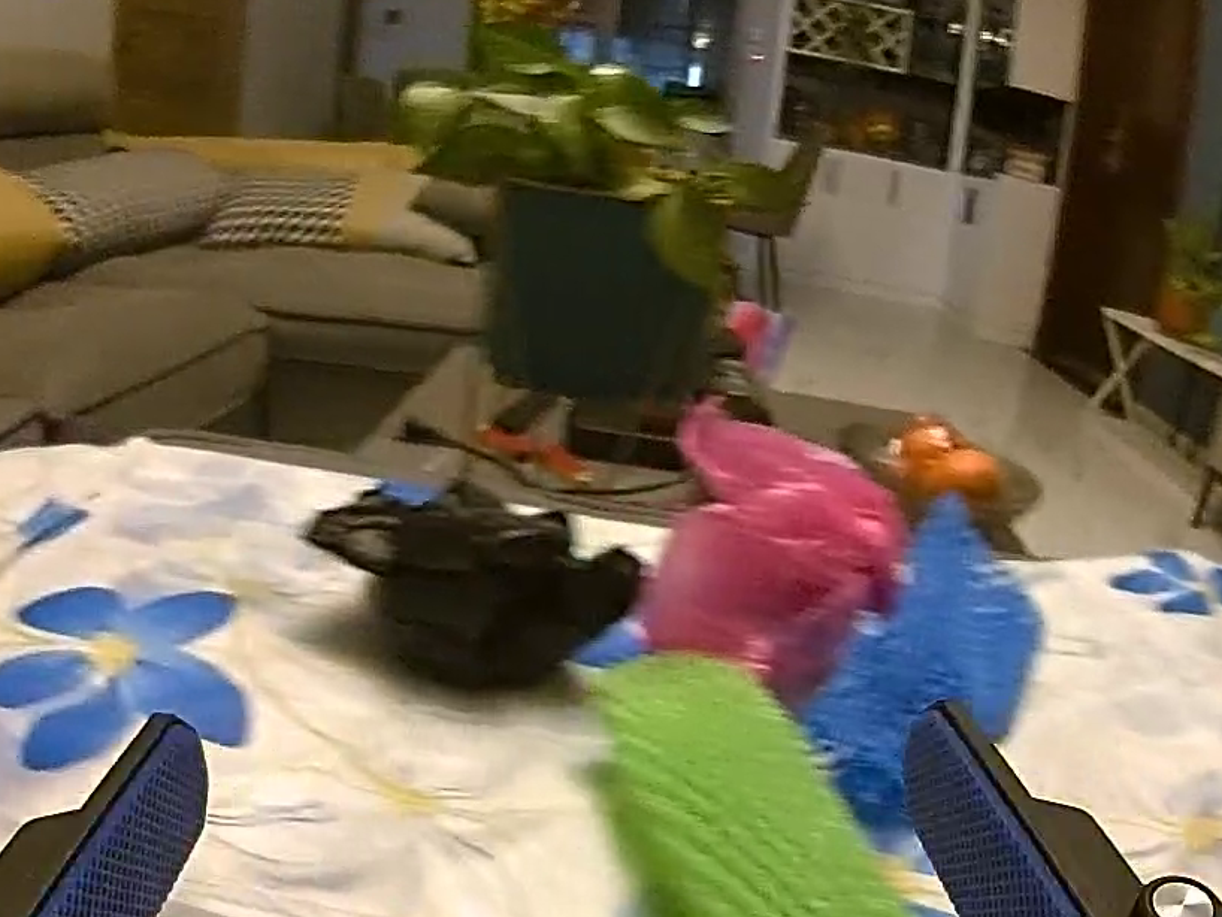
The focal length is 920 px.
Check this for me: is the black bag at (478, 595) narrower than 30 millimeters?
No.
For moving the potted plant at (598, 244) to the crumpled pink bag at (777, 557), state the direction in the image: up or down.
Down.
To end up at the potted plant at (598, 244), does the crumpled pink bag at (777, 557) have to move farther from the camera or closer to it?
Farther.
The black bag at (478, 595) is the destination. Which way should the crumpled pink bag at (777, 557) be pushed: left or right?
Left.
Using the potted plant at (598, 244) as the anchor, which vertical direction in the image is the black bag at (478, 595)? Answer up or down.
Down.
